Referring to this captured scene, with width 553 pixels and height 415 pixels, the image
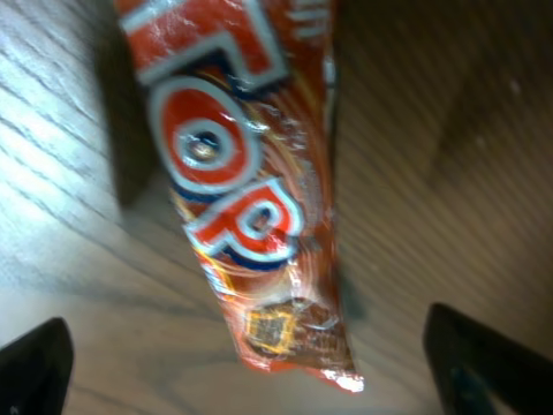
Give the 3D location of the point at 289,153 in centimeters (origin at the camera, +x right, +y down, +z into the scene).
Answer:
(0.3, -1.2, 8.7)

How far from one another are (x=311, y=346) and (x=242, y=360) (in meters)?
0.052

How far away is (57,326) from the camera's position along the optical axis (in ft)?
0.284

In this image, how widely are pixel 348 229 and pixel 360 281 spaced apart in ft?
0.099

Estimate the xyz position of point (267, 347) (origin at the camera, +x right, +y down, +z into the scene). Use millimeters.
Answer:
(-3, 48, 129)

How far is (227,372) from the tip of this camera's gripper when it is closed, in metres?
0.093

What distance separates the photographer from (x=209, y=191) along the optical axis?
3.51 inches

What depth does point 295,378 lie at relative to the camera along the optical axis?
0.624 feet

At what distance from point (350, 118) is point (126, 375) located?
143 mm

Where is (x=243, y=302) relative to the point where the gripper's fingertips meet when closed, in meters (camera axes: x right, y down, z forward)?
(0.000, -0.005, 0.020)

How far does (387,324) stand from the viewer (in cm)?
17.9

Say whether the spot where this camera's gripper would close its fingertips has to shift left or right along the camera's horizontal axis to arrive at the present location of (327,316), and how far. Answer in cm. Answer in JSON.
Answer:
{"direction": "right", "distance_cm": 2.7}

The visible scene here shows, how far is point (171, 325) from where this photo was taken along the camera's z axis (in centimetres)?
14.7

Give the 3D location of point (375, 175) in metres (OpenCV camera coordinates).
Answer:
(0.032, -0.010, 0.126)

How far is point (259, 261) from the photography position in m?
0.104

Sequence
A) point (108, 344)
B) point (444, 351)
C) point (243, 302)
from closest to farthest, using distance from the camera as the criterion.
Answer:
point (444, 351) < point (243, 302) < point (108, 344)

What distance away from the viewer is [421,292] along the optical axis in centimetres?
16.9

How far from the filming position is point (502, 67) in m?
0.113

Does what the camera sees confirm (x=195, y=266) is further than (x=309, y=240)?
Yes

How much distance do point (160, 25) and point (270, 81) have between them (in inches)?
0.94

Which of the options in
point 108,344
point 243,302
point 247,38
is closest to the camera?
point 247,38

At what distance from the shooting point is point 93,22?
0.081 metres

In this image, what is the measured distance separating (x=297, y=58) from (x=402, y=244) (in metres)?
0.096

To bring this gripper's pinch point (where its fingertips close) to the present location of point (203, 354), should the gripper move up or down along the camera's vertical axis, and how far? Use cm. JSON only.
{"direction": "down", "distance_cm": 3.1}

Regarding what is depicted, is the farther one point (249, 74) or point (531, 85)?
point (531, 85)

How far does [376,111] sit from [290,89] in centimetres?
4.2

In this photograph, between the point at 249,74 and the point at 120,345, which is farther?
the point at 120,345
